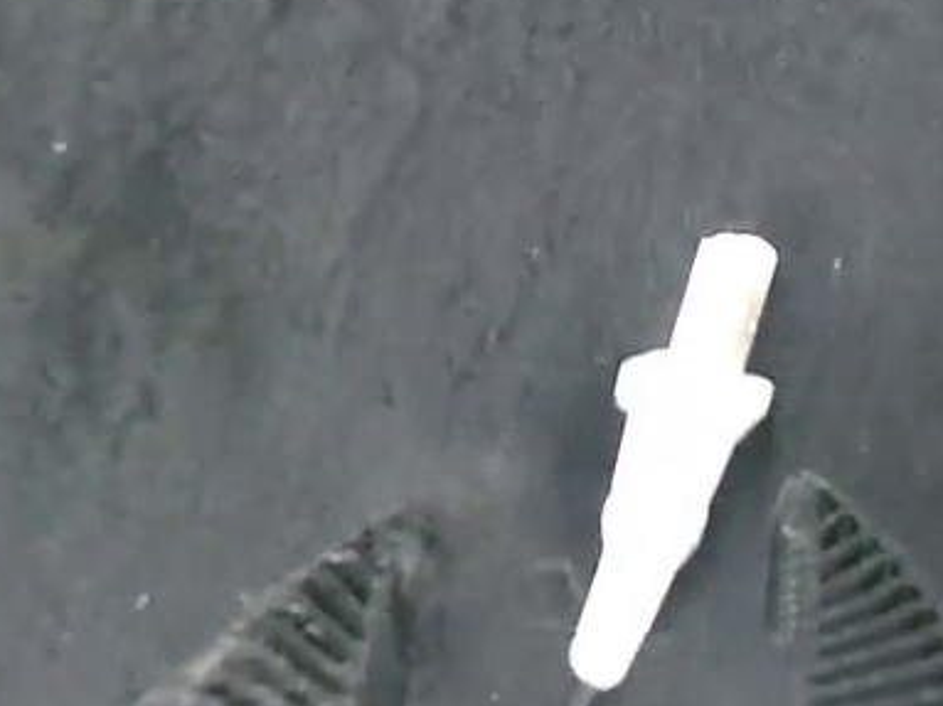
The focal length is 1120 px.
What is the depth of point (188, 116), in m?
0.128
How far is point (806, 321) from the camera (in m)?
0.134
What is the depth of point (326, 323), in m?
0.134
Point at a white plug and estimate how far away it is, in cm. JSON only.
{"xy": [678, 451], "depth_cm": 13.3}
